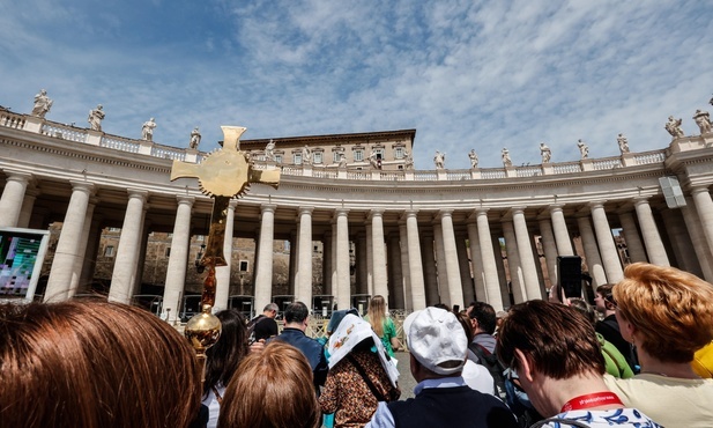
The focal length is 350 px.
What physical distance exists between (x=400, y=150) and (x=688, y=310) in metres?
52.9

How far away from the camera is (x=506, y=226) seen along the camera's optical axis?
101ft

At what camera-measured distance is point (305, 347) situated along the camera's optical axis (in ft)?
15.8

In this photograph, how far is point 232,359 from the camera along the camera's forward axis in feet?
12.3

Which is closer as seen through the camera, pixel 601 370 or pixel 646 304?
pixel 601 370

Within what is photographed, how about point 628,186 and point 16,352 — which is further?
point 628,186

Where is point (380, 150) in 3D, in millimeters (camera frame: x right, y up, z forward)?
(3801, 9863, 54156)

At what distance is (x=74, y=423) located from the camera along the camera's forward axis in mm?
888

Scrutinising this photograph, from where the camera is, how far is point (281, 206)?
27.0m

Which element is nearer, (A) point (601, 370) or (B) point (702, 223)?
(A) point (601, 370)

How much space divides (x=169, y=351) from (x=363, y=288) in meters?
30.1

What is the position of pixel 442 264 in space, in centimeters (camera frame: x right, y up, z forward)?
(716, -421, 2894)

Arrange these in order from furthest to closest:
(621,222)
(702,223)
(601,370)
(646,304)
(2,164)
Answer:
(621,222)
(702,223)
(2,164)
(646,304)
(601,370)

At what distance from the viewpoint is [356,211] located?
28.8 metres

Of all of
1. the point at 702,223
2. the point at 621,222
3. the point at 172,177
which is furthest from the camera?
the point at 621,222

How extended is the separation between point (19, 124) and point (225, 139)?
26078 millimetres

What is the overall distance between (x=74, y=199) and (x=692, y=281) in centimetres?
2769

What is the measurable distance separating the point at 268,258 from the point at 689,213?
32376mm

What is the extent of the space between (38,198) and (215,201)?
30166 mm

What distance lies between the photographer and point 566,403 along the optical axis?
6.66 ft

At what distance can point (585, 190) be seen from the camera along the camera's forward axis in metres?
28.5

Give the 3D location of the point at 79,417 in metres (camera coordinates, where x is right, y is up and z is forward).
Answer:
(-0.71, -0.52, 0.89)

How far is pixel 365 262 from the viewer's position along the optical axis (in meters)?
32.1
